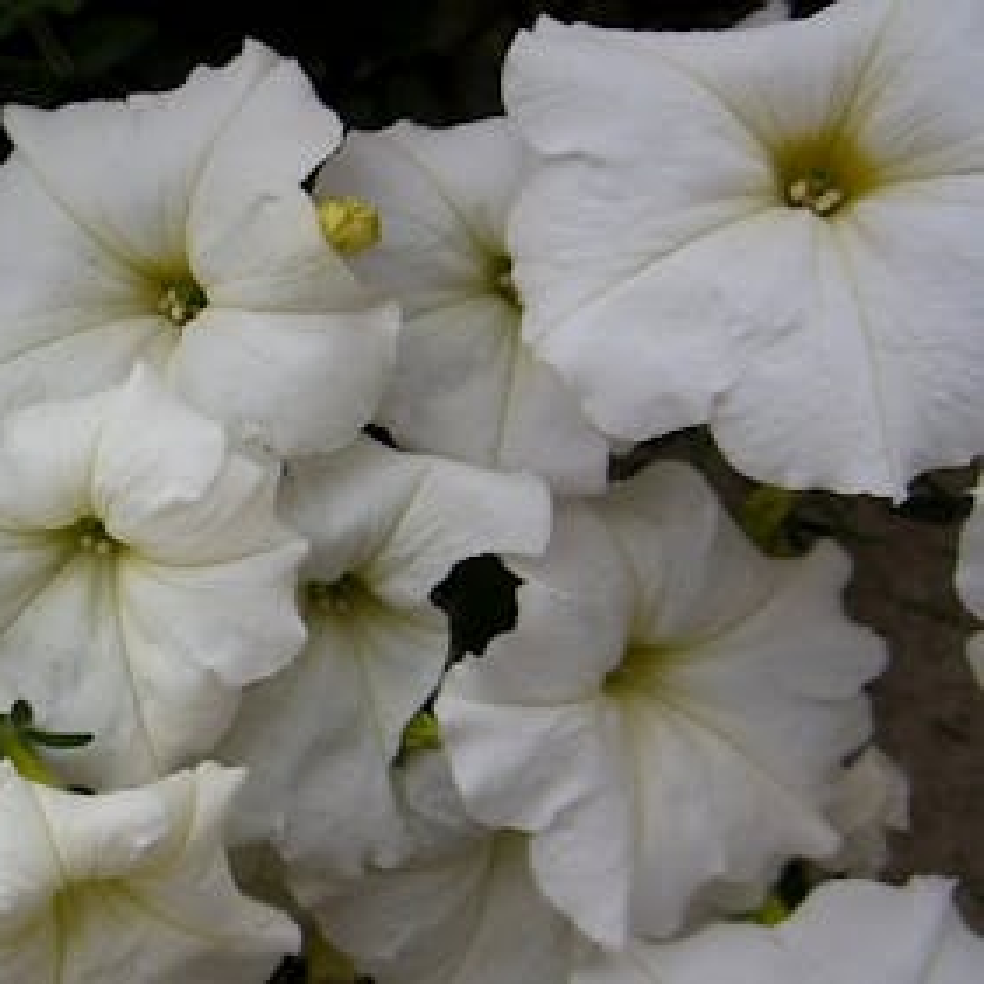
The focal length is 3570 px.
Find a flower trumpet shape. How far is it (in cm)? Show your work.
Pixel: (663, 709)
Endpoints: (583, 929), (730, 523)
Size in pixels = √((730 - 583)² + (929 - 523)²) = 432 px
True size ≈ 6.6 cm
Distance from the camera = focal length · true size / size in pixels = 3570 · 6.6 / 432 = 54.5 cm
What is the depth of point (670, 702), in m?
0.56
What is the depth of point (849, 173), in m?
0.53
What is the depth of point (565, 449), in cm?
53.5
